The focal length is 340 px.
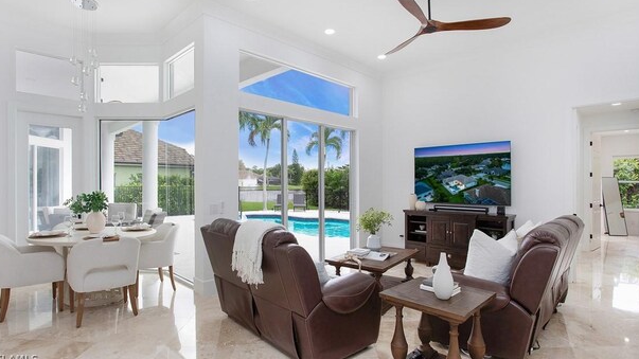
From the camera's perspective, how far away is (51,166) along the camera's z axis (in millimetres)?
4648

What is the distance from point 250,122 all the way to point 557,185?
4301 mm

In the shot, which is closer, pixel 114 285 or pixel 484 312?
pixel 484 312

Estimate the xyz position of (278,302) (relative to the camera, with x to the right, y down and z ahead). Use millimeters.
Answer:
(-295, 874, 2407)

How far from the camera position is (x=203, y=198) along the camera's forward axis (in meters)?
3.87

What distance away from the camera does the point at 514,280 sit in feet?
7.72

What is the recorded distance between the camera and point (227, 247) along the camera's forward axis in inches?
108

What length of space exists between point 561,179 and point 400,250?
2.52 metres

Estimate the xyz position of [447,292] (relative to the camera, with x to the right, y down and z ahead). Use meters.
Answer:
(0.79, 0.70, 2.11)

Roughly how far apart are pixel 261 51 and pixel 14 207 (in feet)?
12.3

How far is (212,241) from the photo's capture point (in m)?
2.93

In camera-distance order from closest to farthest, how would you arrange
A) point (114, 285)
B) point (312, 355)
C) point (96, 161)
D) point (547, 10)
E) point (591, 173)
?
1. point (312, 355)
2. point (114, 285)
3. point (547, 10)
4. point (96, 161)
5. point (591, 173)

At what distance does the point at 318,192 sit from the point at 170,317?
2907 millimetres

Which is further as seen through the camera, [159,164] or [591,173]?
[591,173]

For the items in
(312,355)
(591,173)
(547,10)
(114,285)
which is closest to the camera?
(312,355)

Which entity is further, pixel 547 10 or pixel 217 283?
pixel 547 10

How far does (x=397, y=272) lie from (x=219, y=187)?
2762 mm

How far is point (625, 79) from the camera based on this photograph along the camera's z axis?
4.27 meters

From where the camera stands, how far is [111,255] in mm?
3055

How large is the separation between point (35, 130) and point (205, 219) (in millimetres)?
2827

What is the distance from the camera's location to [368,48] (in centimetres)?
527

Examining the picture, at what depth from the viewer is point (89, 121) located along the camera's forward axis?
15.9 ft

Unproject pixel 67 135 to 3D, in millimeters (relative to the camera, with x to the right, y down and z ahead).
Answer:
(-3599, -636, 4752)
